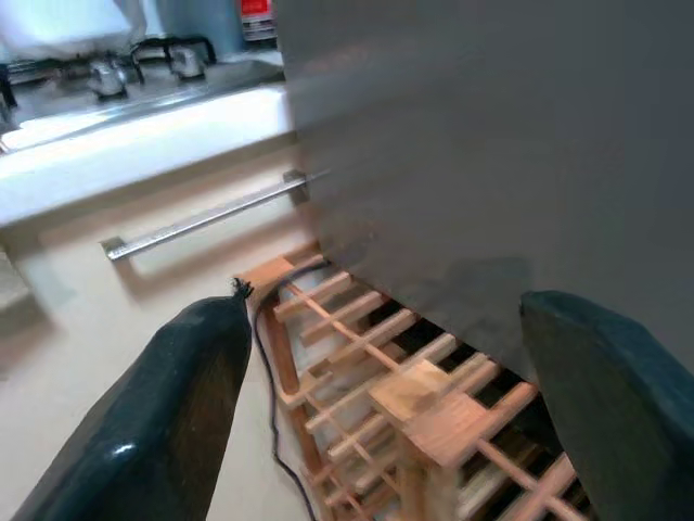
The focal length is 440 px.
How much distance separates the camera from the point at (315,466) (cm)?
59.0 cm
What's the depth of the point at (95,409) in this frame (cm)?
6.2 cm
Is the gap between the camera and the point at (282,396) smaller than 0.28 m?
No
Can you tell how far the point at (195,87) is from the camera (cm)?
42.0 cm
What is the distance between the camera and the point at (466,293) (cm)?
34.0 cm
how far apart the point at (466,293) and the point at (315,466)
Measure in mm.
378 mm
